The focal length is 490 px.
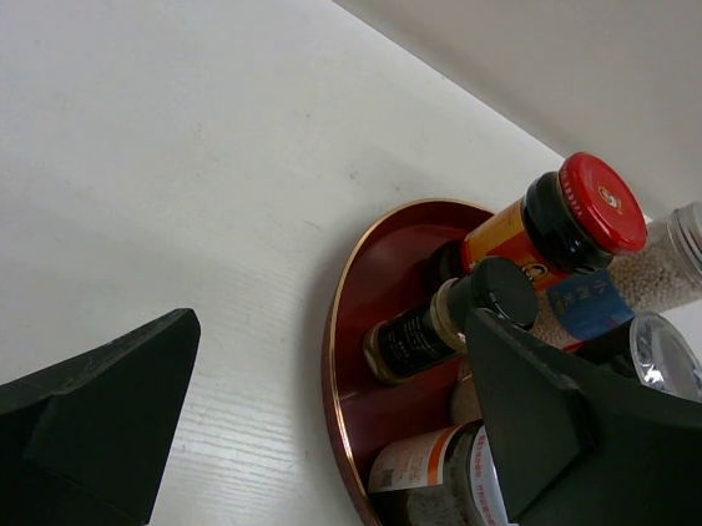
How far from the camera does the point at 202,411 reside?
0.787ft

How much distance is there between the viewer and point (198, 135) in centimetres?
31.4

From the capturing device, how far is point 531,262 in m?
0.293

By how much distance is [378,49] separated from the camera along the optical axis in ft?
1.580

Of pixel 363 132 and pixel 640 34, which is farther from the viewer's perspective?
pixel 640 34

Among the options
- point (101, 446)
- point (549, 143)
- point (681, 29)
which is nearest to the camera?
point (101, 446)

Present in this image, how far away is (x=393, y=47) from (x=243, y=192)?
28.0 centimetres

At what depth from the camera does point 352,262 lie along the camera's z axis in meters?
0.303

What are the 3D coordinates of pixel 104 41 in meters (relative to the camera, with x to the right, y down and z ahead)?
(-0.157, -0.141, 0.306)

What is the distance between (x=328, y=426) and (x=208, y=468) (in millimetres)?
69

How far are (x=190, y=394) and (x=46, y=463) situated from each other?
0.565ft

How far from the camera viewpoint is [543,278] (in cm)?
30.0

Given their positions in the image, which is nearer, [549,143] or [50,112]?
[50,112]

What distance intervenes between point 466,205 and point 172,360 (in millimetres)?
312

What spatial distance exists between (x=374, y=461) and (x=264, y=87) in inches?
10.79

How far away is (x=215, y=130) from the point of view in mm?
323

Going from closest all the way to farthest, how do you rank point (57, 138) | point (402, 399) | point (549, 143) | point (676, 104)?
point (57, 138) → point (402, 399) → point (676, 104) → point (549, 143)

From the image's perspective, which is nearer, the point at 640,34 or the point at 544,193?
the point at 544,193

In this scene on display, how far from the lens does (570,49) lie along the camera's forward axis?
0.521m

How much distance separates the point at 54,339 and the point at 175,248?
0.077 meters

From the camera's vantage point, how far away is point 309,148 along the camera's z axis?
0.365 m

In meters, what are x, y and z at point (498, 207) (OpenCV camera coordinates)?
(0.143, -0.054, 0.474)

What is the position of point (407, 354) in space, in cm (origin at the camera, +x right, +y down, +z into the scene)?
(3.2, 5.2, 27.8)
